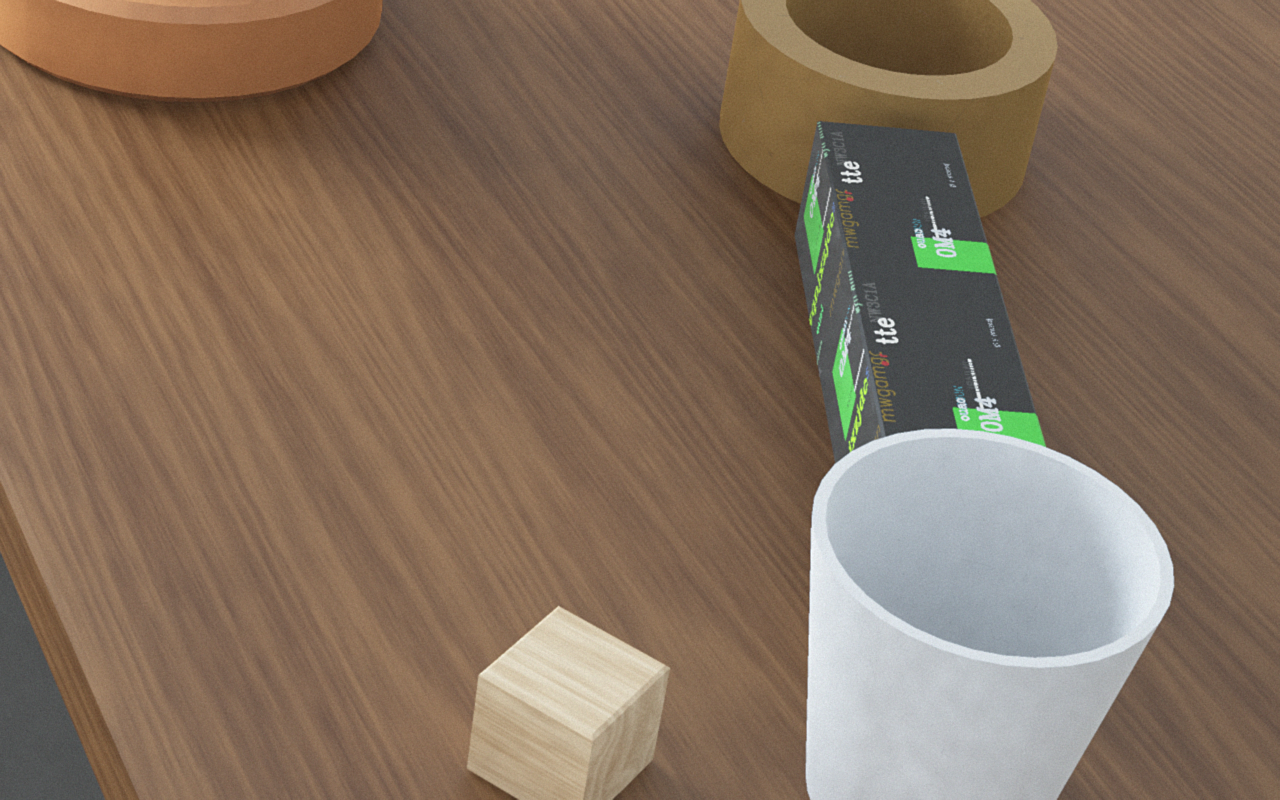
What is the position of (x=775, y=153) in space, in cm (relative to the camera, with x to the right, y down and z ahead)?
(4.4, -8.0, 82.2)

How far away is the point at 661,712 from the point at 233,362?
18.7 centimetres

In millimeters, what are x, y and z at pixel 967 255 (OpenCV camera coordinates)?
(94, -42, 730)

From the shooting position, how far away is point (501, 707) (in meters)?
0.581

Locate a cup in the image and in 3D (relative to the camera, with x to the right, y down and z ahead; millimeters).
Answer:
(978,584), at (82, 45, 615)

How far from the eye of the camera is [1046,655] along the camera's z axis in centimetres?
61.0

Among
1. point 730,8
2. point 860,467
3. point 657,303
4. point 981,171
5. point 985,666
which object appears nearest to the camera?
point 985,666

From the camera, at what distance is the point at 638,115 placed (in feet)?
2.808

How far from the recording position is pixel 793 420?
2.390ft

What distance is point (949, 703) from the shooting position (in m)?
0.546

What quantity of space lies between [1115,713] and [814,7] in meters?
0.312

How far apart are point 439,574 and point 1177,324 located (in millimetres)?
271

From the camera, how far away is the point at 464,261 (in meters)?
0.772

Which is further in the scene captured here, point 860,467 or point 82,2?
point 82,2

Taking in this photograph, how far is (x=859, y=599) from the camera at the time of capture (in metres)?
0.545

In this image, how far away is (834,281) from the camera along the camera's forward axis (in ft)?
2.410

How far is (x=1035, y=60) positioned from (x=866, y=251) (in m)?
0.135

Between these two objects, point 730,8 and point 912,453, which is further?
point 730,8
